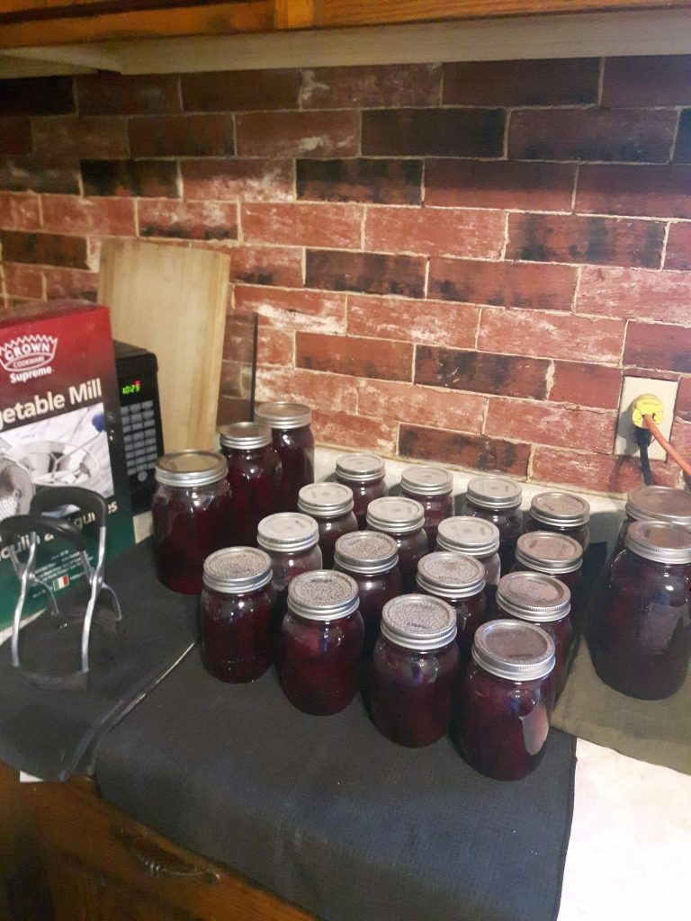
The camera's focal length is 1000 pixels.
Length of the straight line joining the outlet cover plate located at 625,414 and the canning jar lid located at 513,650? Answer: I'd say 42.3 centimetres.
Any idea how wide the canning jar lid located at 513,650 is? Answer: Best guess: 7.7 centimetres.
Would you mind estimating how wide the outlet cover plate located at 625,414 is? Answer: My estimate is 6.5 centimetres.
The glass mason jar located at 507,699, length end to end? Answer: Probably 14.6 centimetres.
